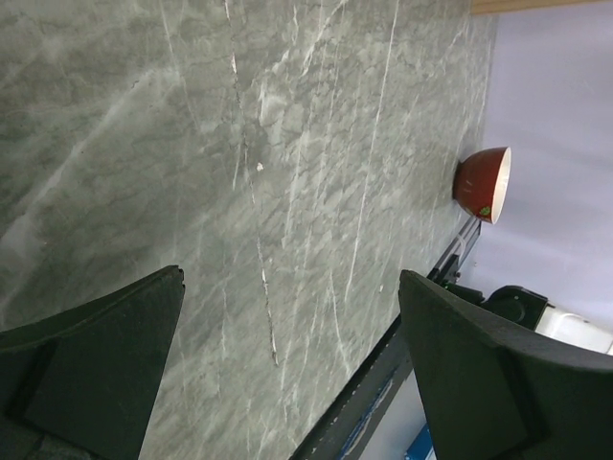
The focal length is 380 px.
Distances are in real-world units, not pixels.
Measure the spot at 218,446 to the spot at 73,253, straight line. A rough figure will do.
About 165 mm.
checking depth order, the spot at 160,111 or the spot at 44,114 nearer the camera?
The spot at 44,114.
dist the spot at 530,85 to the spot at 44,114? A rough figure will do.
About 737 mm.
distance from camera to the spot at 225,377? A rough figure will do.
About 231 mm.
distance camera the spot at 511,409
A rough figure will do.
About 68 mm.
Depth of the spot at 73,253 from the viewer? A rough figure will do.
About 142 mm.
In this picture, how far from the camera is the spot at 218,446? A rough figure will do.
About 239 mm.
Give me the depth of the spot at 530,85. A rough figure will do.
About 643 mm.
